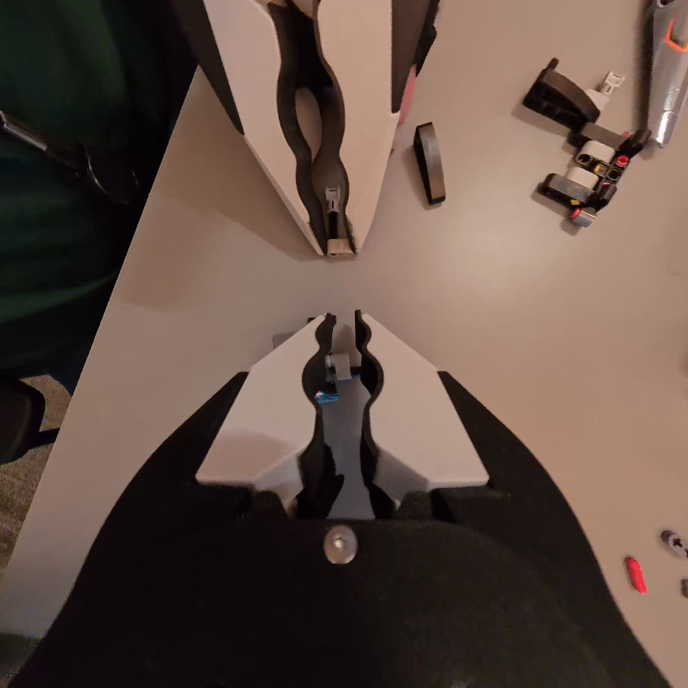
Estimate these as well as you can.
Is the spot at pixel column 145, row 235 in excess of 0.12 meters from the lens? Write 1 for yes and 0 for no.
1

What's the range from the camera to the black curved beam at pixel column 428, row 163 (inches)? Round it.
6 inches

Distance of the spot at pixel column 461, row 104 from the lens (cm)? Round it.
17 centimeters

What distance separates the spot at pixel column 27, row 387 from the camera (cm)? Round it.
25 centimeters

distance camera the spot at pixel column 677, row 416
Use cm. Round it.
15 centimeters

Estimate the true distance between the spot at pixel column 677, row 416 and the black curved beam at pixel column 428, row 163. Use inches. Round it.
7 inches

